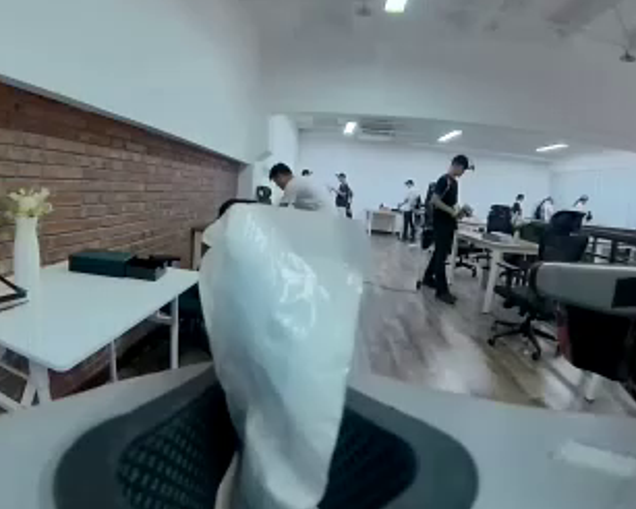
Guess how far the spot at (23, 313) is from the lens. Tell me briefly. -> Estimated at 60.7cm.
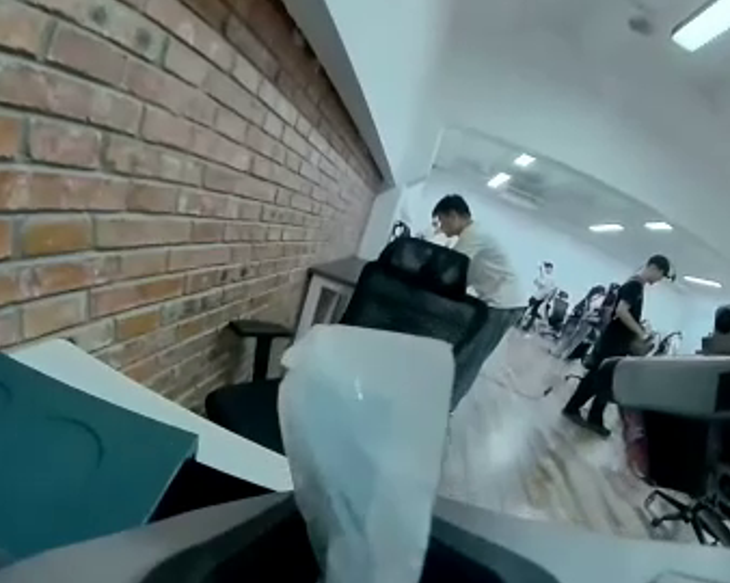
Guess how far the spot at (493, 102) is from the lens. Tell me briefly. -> Estimated at 244.3cm.
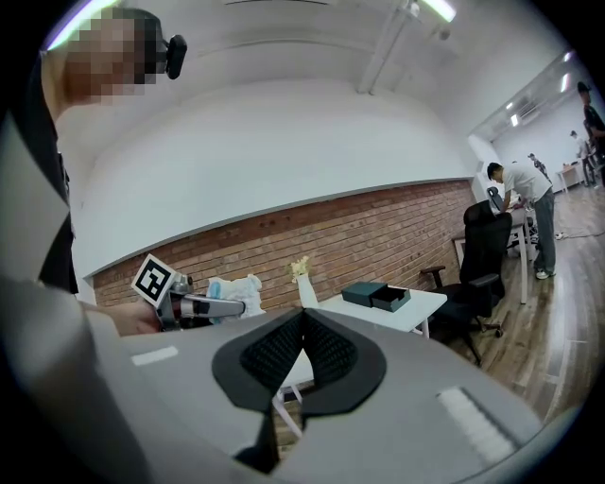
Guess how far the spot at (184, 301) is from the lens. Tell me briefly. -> Estimated at 17.8cm.
